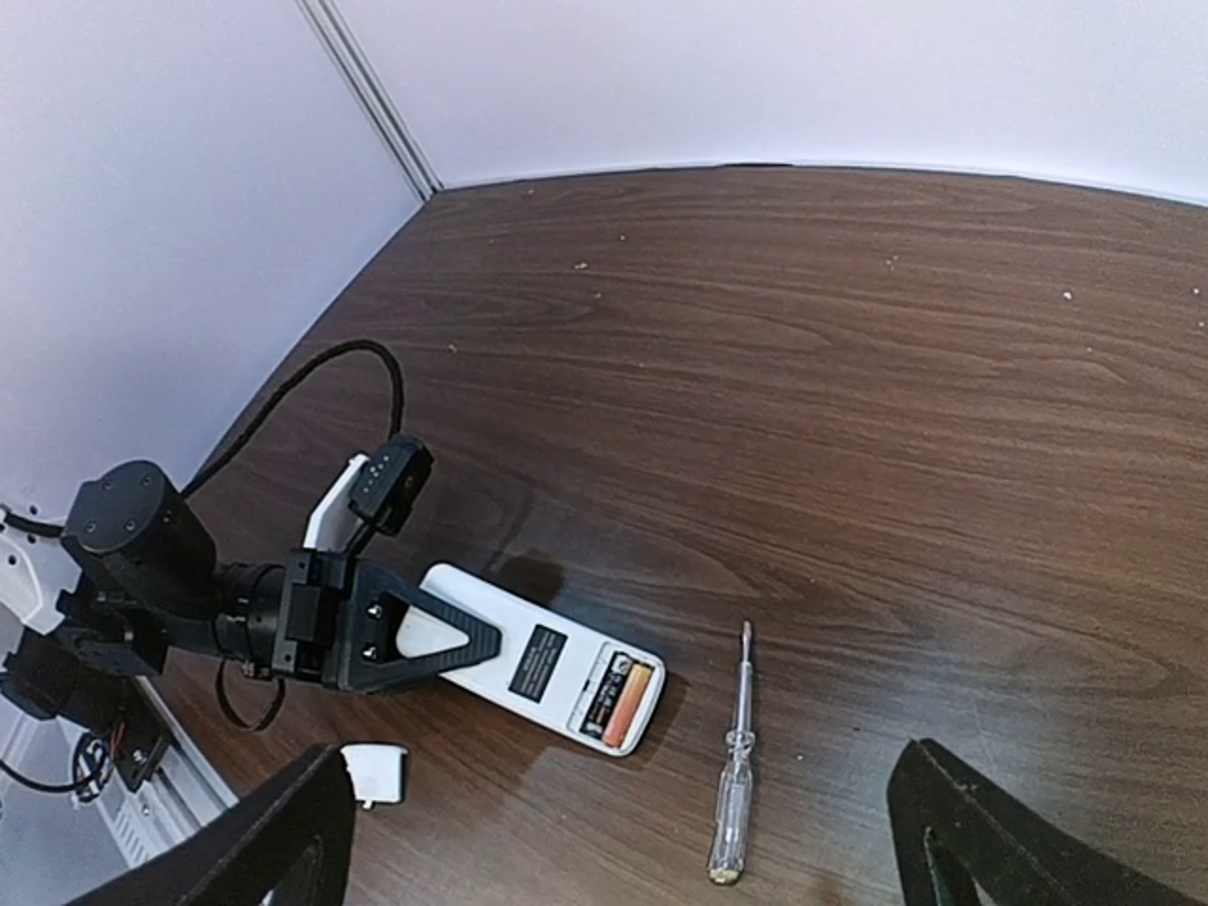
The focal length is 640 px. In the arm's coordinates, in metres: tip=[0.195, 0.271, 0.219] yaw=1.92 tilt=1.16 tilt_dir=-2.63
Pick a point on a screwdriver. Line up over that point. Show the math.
Screwdriver: pixel (727, 857)
Spot straight below the gripper: (792, 855)
Offset right in the image ≈ -0.028 m
Offset up in the image ≈ 0.003 m
Image right, in the arm's axes = (cos(yaw), sin(yaw)) = (cos(1.92), sin(1.92)) = (-0.342, 0.940)
Image up, in the arm's axes = (-sin(yaw), cos(yaw)) = (-0.940, -0.342)
Move = offset right × image right + offset up × image up = -0.028 × (-0.342, 0.940) + 0.003 × (-0.940, -0.342) = (0.007, -0.027) m
Target = tip + move = (0.195, 0.271) + (0.007, -0.027) = (0.202, 0.244) m
Distance to move = √(0.007² + (-0.027)²) = 0.028 m
Lined up before moving (within 0.02 m)? 0.028 ≥ 0.02, so no
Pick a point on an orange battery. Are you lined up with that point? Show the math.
Orange battery: pixel (638, 678)
Spot straight below the gripper: (792, 855)
Offset right in the image ≈ -0.062 m
Offset up in the image ≈ 0.094 m
Image right, in the arm's axes = (cos(yaw), sin(yaw)) = (cos(1.92), sin(1.92)) = (-0.342, 0.940)
Image up, in the arm's axes = (-sin(yaw), cos(yaw)) = (-0.940, -0.342)
Move = offset right × image right + offset up × image up = -0.062 × (-0.342, 0.940) + 0.094 × (-0.940, -0.342) = (-0.067, -0.090) m
Target = tip + move = (0.195, 0.271) + (-0.067, -0.090) = (0.128, 0.181) m
Distance to move = √((-0.067)² + (-0.090)²) = 0.112 m
Lined up (within 0.02 m)? 0.112 ≥ 0.02, so no
